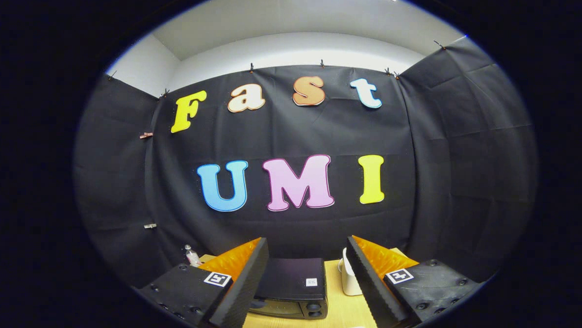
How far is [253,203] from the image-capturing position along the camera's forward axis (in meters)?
0.812

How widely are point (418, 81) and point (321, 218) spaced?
1.287 meters

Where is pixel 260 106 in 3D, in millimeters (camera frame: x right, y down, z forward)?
(-184, -382, 873)

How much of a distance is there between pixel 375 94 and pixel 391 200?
0.803m

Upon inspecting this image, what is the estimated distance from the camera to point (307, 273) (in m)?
0.349

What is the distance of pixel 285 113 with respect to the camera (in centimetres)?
86.5

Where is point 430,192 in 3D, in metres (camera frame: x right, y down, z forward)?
(0.869, 0.190, 0.706)

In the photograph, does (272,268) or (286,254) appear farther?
(286,254)

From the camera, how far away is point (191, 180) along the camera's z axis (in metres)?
0.827

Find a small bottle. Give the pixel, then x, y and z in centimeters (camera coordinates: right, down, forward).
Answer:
[192, 256], at (-45.6, 45.4, 50.0)

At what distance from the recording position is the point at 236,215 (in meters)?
0.804

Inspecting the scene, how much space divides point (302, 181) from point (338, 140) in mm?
322

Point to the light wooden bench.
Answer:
(339, 310)

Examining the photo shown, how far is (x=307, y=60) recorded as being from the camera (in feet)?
3.072

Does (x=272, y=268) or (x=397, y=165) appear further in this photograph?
(x=397, y=165)

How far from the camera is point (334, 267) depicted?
554mm

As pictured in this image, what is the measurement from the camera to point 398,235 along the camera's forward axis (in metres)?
0.763

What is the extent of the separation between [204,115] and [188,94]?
0.313 meters
